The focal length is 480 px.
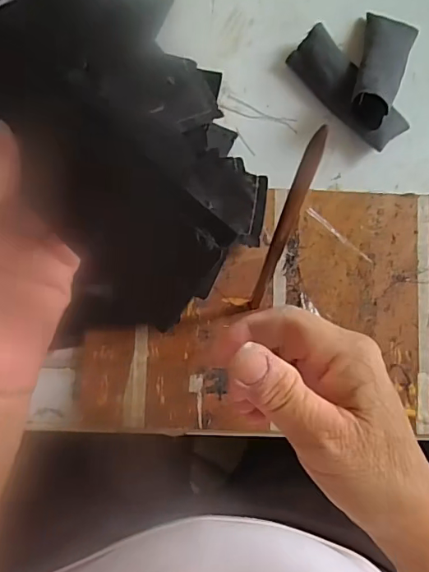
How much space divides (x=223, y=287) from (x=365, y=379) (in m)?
0.169

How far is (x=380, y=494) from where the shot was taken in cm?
18.3

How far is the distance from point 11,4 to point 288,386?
1.286 ft

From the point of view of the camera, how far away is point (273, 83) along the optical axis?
390mm

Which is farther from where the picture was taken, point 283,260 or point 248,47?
point 248,47

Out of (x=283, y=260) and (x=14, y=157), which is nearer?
(x=14, y=157)

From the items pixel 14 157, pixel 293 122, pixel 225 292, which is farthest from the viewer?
pixel 293 122

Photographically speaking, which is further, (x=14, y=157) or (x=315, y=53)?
(x=315, y=53)

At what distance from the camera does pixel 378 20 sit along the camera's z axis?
387 mm

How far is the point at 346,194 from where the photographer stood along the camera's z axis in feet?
1.189

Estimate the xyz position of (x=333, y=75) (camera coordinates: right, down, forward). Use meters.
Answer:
(0.091, -0.162, 0.370)

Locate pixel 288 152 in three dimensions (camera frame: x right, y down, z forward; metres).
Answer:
(0.058, -0.105, 0.380)

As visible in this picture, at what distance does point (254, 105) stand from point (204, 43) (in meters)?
0.067

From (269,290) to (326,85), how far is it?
0.550 ft

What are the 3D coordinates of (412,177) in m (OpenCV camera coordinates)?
(0.157, -0.085, 0.377)

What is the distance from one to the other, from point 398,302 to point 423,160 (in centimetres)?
12.1

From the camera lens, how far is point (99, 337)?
0.339 meters

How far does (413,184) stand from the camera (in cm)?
37.6

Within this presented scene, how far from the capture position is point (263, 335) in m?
0.216

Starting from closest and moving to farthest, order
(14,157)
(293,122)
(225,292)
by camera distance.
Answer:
(14,157) → (225,292) → (293,122)

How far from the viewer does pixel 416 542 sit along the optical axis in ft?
0.620

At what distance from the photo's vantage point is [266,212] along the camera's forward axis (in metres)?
0.357

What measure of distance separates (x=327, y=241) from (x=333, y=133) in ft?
0.303
